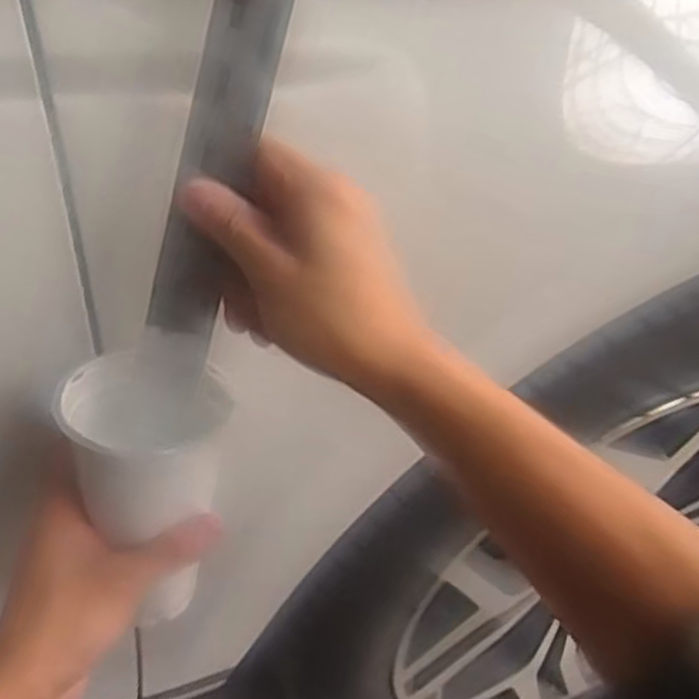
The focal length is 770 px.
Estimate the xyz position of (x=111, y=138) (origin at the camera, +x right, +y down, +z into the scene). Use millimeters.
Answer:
(-110, -97, 350)

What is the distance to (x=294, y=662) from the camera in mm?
715

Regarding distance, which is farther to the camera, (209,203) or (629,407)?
(629,407)

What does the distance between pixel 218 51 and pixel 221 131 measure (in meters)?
0.03

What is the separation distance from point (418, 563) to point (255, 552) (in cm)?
19.1

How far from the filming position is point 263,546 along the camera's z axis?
0.54 metres

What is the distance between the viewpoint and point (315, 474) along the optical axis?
509 mm

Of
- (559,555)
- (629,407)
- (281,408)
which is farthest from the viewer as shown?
(629,407)

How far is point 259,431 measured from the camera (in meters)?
0.48

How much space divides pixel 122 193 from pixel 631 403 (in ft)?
1.47

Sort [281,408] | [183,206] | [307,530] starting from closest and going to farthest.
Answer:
[183,206] < [281,408] < [307,530]

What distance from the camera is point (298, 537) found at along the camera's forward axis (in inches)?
21.12

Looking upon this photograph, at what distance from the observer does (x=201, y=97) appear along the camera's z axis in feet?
1.04

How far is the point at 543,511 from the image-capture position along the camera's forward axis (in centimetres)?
29.4

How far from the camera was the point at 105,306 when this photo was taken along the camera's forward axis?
0.39 m

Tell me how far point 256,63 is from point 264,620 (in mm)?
430

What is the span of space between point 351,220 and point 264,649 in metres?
0.52

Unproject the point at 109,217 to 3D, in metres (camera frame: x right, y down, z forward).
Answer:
(-0.117, -0.064, 0.368)

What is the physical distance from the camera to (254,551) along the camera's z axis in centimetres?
53.5

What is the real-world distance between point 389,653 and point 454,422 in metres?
0.51

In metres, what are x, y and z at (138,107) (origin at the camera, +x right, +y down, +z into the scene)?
(-0.098, -0.112, 0.351)

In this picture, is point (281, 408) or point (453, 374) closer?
point (453, 374)
